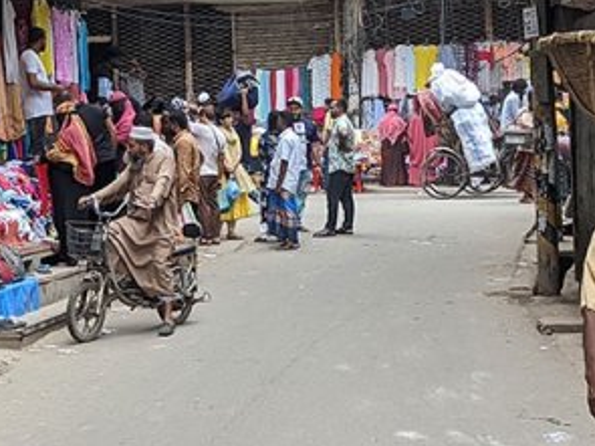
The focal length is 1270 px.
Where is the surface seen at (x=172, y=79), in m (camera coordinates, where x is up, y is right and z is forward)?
(3.39, -2.97, 30.04)

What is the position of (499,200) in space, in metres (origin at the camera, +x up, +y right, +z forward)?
(0.43, 3.94, 25.04)

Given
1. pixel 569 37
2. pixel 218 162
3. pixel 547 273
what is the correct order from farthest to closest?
1. pixel 218 162
2. pixel 547 273
3. pixel 569 37

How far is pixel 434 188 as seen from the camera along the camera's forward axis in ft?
84.9

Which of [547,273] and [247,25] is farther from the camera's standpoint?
[247,25]

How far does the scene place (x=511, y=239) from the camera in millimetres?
18209

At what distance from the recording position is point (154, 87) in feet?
98.6

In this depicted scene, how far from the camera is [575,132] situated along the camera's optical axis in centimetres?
1329

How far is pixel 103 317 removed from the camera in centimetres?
1114

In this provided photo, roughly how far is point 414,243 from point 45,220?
5716 millimetres

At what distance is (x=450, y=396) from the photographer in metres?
8.51

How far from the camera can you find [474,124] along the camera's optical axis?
2561 cm

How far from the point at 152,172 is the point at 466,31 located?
1893cm

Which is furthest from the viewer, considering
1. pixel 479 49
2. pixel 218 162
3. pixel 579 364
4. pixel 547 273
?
pixel 479 49

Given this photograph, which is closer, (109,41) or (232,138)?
(232,138)

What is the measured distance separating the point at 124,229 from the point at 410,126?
1791 cm

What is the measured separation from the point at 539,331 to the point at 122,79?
42.6 feet

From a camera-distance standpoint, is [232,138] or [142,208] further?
[232,138]

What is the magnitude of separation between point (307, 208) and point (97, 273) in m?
13.5

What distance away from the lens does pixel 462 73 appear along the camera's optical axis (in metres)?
28.2

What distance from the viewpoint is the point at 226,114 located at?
62.0 ft

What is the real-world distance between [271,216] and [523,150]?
20.3ft

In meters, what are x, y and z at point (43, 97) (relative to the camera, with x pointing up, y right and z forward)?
(1.59, -3.24, 16.08)
